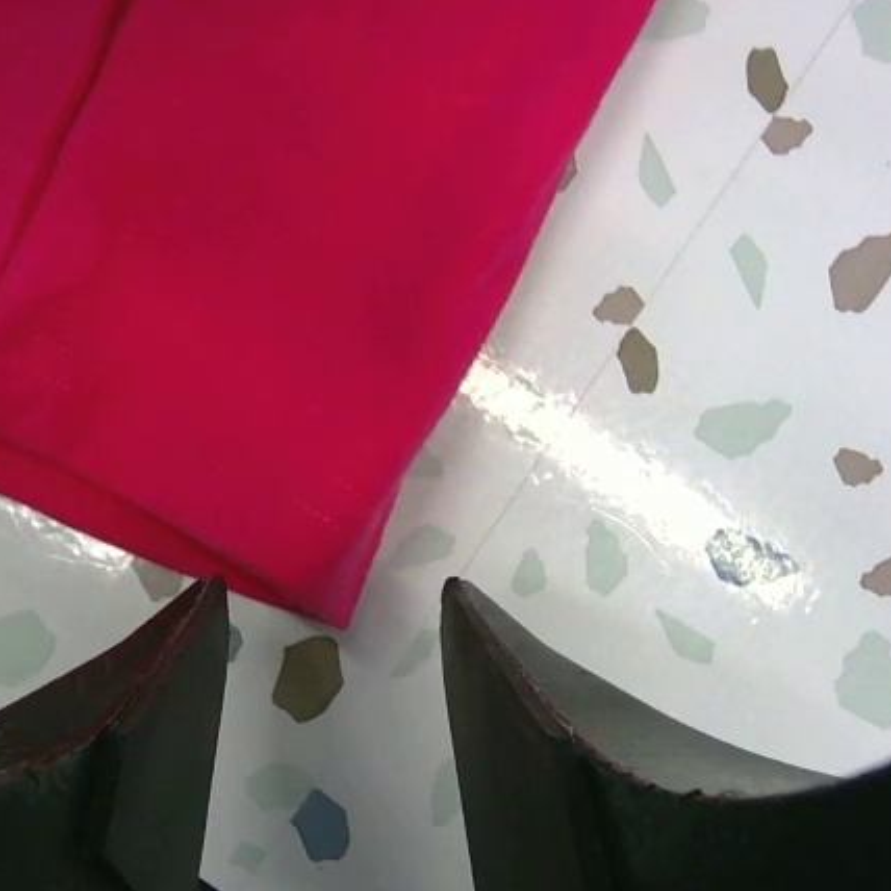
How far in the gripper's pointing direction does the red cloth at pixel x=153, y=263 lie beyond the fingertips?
6.7 centimetres
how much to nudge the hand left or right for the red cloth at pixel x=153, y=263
left 3.8 centimetres
